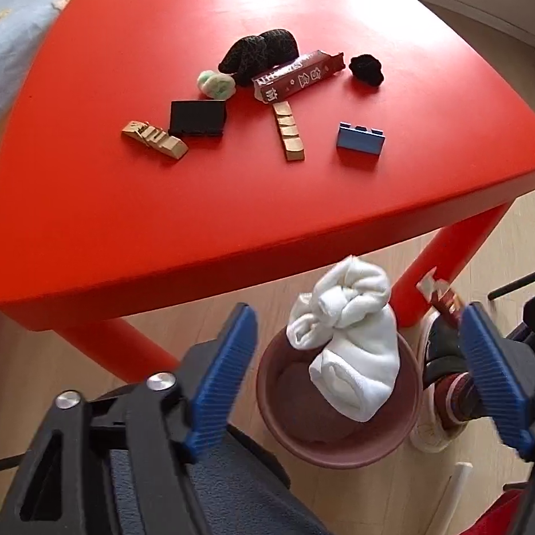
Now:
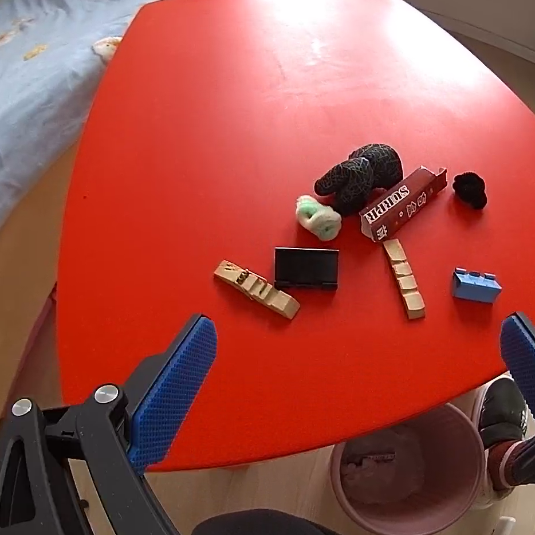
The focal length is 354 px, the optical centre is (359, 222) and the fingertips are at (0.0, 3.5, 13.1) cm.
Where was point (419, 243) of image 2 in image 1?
[309, 106]
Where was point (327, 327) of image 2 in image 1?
[210, 165]
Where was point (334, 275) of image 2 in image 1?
[220, 124]
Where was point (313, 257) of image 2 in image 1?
[202, 106]
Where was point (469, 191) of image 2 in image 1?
[363, 67]
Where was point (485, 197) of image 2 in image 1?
[382, 75]
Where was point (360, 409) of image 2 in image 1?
[227, 236]
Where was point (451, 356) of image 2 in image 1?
[328, 192]
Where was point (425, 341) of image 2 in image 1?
[303, 178]
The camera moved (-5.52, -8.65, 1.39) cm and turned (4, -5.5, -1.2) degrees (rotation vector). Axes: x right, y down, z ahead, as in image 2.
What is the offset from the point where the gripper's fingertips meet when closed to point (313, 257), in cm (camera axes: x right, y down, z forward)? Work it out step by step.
Same point in image 1: (202, 106)
Lens distortion: too large to triangulate
Depth by eye: about 21.5 cm
Right of the camera = (x - centre x) * depth / focal length = (313 - 359) * 21.5 / 354 = -2.8 cm
Down from the camera = (y - centre y) * depth / focal length = (257 - 222) * 21.5 / 354 = 2.1 cm
Offset = (right, down, depth) - fingertips = (-2.8, 2.1, 21.5) - (0.0, 3.5, 13.1) = (-2.8, -1.4, 8.4) cm
If I closed now, would that point be between the fingertips? no
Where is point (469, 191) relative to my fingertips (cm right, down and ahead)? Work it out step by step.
Same point in image 1: (363, 67)
Lens distortion: too large to triangulate
Depth by eye: about 27.6 cm
Right of the camera: about 9.0 cm
Down from the camera: about -2.5 cm
Offset = (right, down, depth) - fingertips = (9.0, -2.5, 27.6) - (0.0, 3.5, 13.1) = (9.0, -6.0, 14.5) cm
If I closed now, would that point be between the fingertips? no
